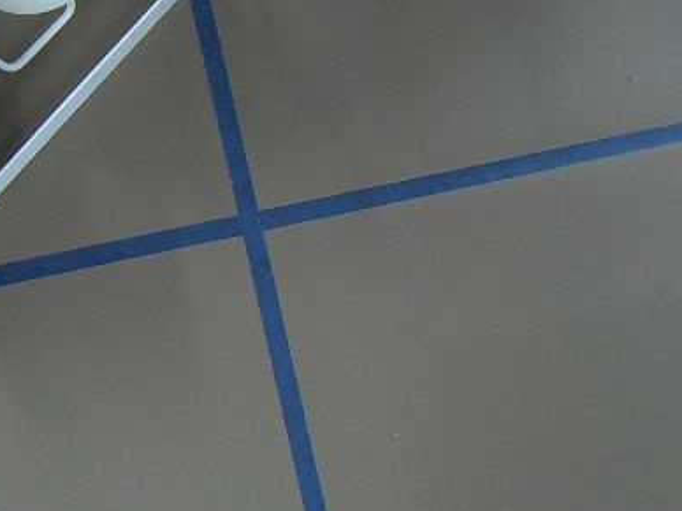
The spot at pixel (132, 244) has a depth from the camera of 39.8 centimetres.
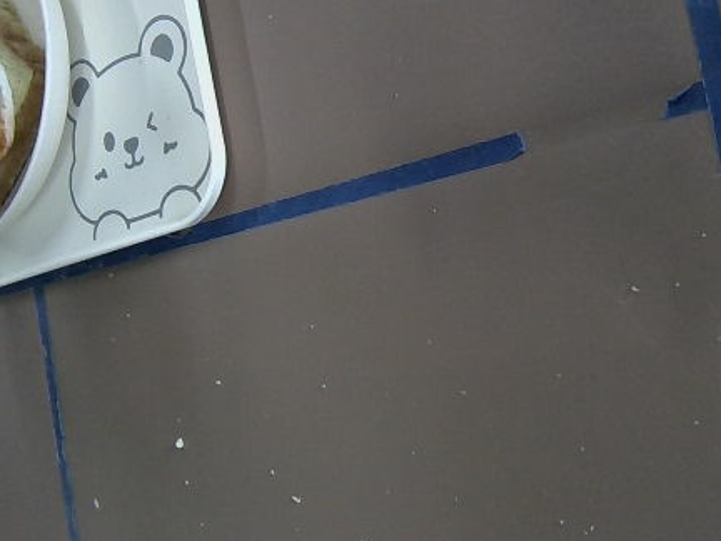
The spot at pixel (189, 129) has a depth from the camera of 39.1 centimetres.
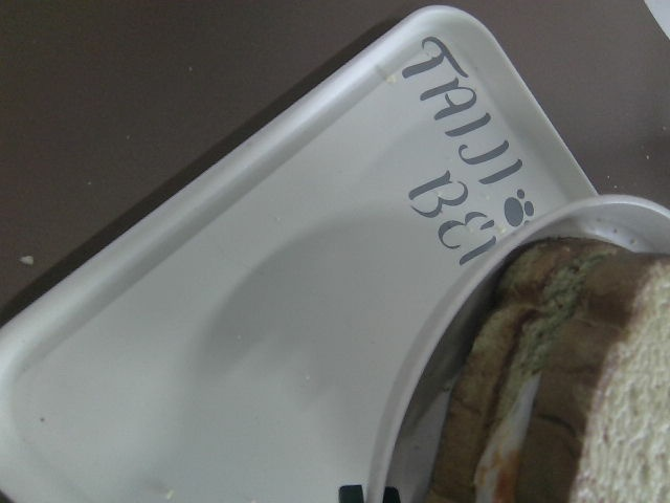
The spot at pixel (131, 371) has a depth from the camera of 17.4 centimetres.
